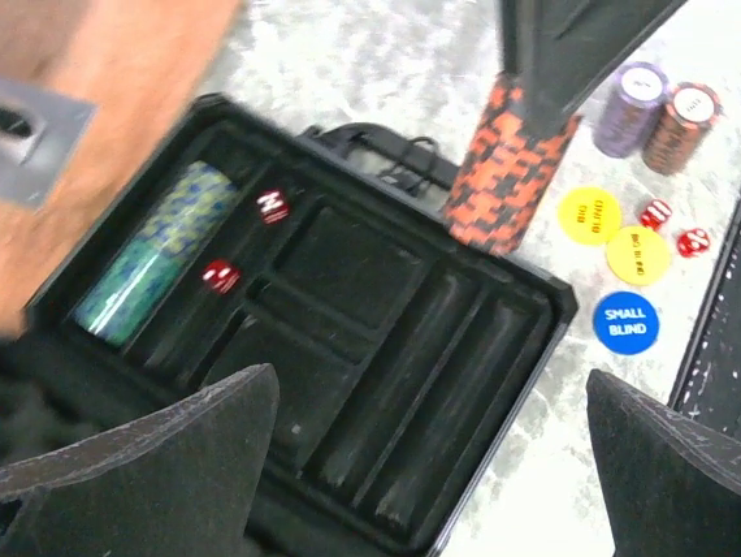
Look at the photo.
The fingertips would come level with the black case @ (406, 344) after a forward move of 0.16 m.
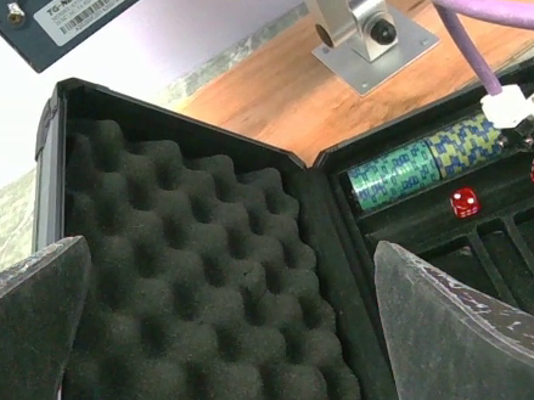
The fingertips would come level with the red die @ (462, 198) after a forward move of 0.18 m.
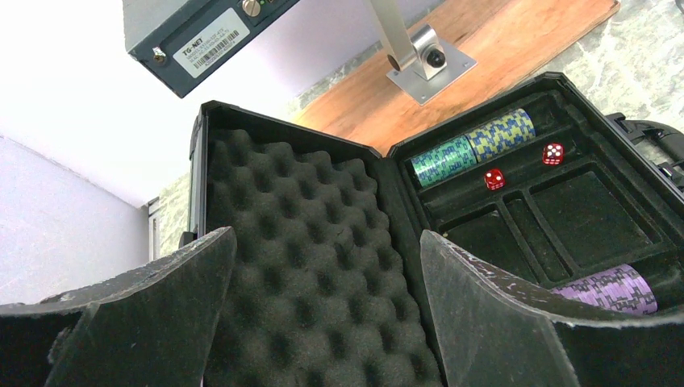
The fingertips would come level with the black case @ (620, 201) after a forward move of 0.13 m.
